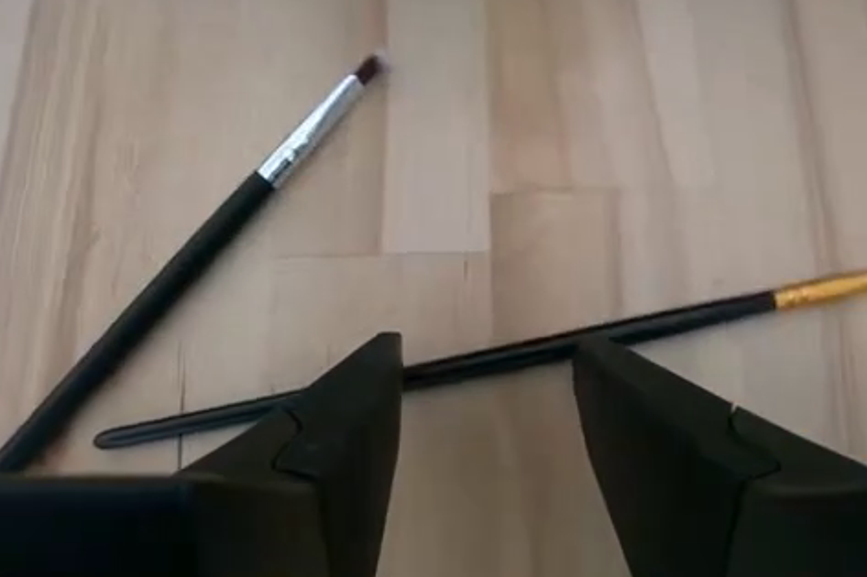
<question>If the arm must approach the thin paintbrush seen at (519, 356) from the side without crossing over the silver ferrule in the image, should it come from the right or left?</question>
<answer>right</answer>
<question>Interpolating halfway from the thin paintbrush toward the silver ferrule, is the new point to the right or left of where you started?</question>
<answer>left</answer>
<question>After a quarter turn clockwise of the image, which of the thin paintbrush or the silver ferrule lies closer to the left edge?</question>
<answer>the thin paintbrush</answer>
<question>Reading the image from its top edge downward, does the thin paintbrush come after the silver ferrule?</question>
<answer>yes</answer>
